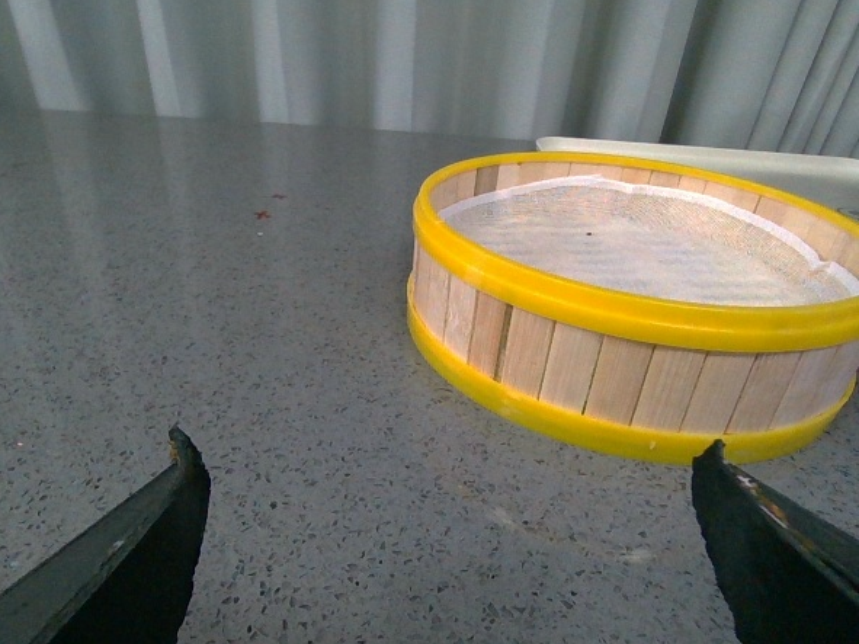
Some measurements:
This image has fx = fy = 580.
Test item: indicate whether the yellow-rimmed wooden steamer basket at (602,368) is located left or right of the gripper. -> right
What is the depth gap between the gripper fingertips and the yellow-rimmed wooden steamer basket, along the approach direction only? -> 9.9 centimeters
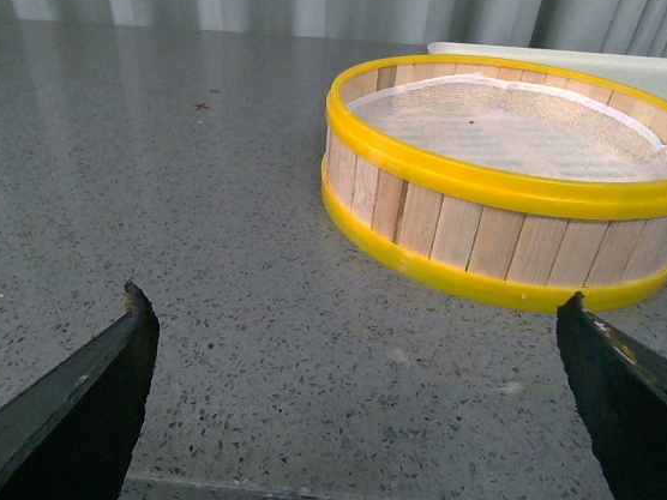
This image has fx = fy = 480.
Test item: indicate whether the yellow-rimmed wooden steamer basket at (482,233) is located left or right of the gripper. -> right
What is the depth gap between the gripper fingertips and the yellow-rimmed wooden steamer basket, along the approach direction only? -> 9.9 centimeters
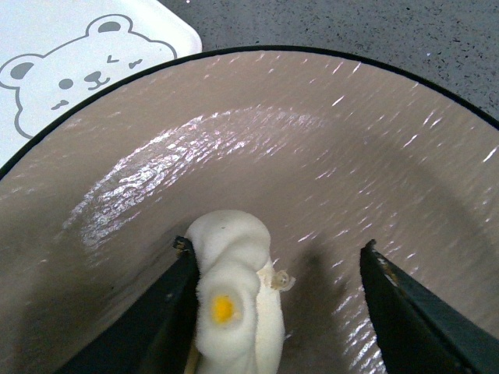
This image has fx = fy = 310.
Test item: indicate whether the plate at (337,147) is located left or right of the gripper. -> right
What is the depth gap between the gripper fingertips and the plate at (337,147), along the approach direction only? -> 4.9 centimeters
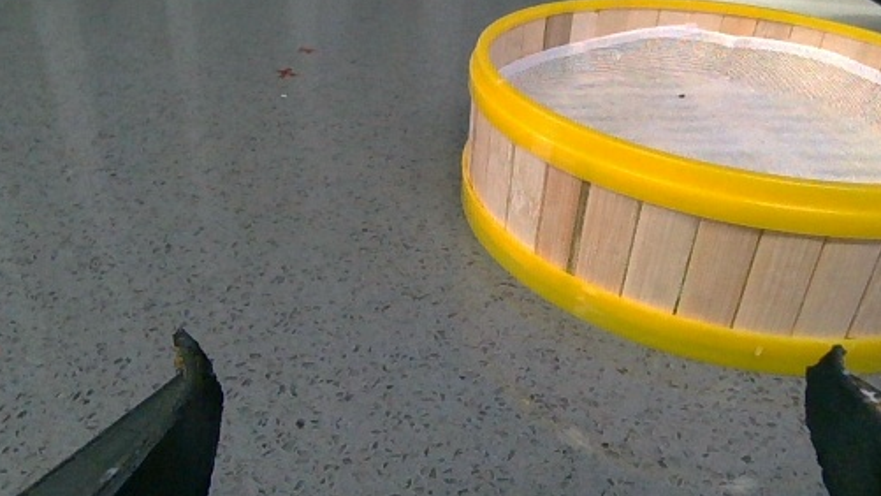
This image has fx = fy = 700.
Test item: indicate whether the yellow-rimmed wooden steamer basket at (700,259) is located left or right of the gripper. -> right
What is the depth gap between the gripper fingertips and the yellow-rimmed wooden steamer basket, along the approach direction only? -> 9.9 centimeters
